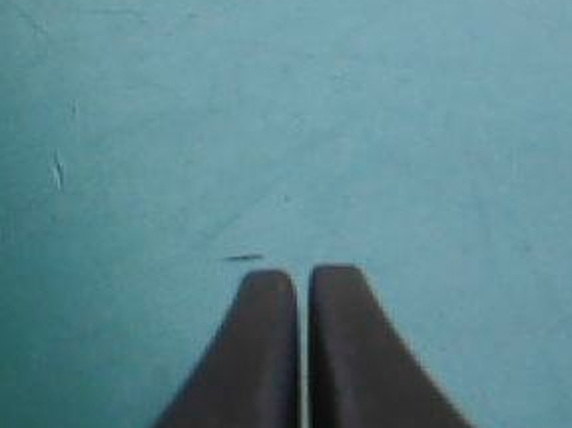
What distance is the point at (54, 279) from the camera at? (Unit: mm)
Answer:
238
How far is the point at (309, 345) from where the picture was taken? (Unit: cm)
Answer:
10.5
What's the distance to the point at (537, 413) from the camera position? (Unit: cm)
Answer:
23.5
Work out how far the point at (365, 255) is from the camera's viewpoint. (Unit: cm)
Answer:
24.5
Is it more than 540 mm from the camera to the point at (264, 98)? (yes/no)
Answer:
No.
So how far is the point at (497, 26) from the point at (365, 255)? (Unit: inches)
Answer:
3.0
